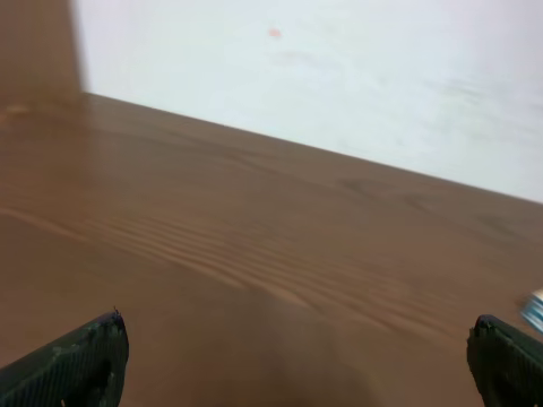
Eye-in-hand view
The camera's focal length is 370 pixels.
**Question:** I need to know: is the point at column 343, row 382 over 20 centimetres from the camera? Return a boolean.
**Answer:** True

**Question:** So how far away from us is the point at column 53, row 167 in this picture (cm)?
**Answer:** 48.7 centimetres.

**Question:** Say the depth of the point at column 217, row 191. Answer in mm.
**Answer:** 480 millimetres.

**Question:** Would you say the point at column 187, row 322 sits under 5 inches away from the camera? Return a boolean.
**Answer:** False

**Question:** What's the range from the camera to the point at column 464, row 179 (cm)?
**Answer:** 57.9 centimetres.

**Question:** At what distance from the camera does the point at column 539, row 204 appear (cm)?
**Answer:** 55.4 centimetres.

